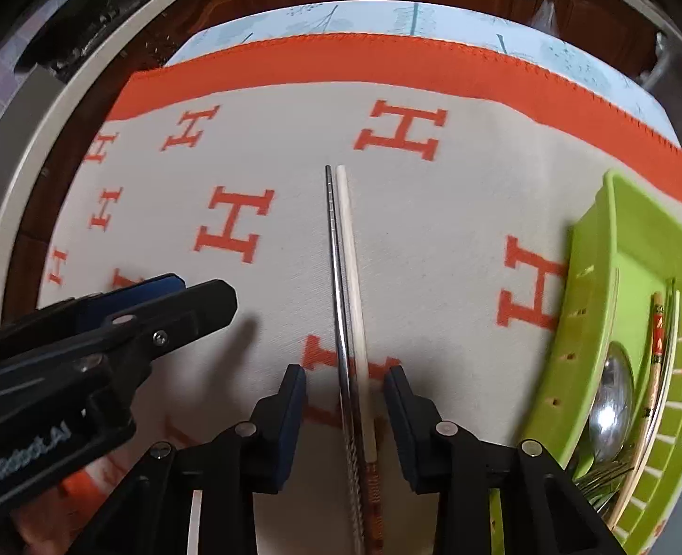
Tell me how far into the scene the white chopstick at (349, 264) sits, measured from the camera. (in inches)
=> Roughly 5.5 in from the viewpoint.
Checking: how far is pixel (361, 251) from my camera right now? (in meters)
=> 0.140 m from the camera.
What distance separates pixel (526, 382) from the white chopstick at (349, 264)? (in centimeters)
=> approx 10.4 cm
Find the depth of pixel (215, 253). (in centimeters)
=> Depth: 15.9 cm.
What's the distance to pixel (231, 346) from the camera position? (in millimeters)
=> About 143 mm from the camera.
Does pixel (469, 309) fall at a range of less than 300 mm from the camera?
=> Yes.
